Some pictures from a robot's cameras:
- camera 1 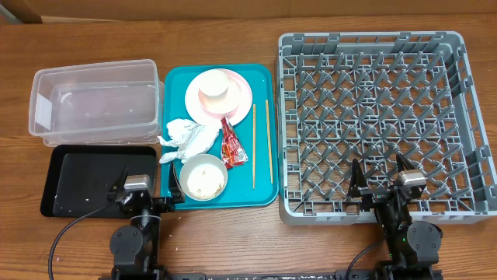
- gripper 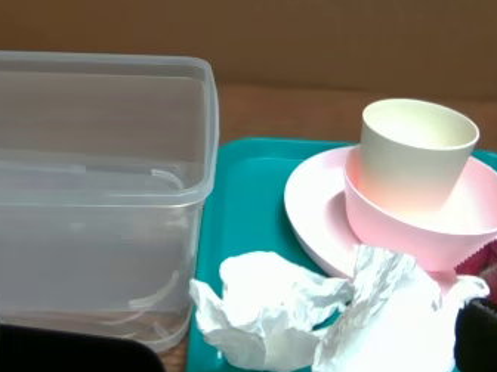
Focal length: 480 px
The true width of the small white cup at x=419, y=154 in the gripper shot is 7 cm.
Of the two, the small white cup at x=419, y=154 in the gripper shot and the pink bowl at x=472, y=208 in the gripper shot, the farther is the pink bowl.
